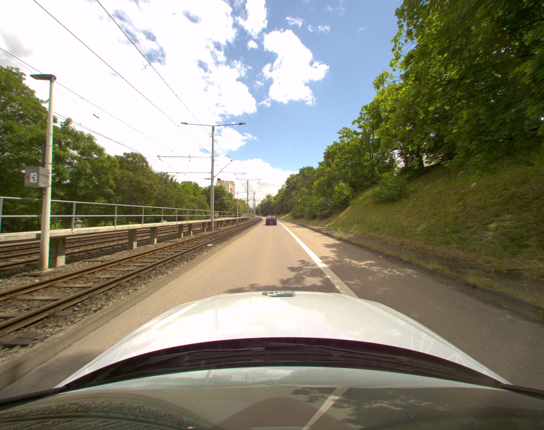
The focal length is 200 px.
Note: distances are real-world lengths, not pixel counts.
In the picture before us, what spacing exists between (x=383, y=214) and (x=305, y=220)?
2410 cm

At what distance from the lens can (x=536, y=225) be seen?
5474 mm

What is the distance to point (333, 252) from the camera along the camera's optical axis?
321 inches

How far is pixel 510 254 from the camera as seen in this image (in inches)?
200

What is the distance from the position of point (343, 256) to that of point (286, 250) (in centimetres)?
250

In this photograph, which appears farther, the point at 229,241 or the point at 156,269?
the point at 229,241

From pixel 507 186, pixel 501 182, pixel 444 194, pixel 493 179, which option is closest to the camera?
pixel 507 186

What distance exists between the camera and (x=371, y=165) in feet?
72.7

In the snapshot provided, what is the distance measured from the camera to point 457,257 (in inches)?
239

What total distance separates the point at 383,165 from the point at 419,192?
24.9ft

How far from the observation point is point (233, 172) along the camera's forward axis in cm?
2076

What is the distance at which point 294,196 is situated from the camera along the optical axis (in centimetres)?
5031

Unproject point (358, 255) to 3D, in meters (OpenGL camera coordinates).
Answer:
(3.05, -1.52, -7.51)

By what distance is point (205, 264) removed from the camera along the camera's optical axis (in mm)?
6396

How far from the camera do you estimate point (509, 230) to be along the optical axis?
19.3 ft

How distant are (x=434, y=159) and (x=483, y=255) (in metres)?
3.64

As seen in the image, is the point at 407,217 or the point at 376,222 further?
the point at 376,222

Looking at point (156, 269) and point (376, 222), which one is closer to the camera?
point (156, 269)

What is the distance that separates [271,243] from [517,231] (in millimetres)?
8954

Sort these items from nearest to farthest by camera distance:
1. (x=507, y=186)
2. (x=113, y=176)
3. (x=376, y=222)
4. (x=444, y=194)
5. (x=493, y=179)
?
(x=507, y=186)
(x=493, y=179)
(x=444, y=194)
(x=376, y=222)
(x=113, y=176)

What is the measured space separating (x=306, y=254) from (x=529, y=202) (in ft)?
23.4

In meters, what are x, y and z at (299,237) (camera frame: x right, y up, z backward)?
(1.58, -1.57, -13.41)

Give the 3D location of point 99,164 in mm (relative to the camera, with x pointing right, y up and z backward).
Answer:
(-15911, 4412, -18359)
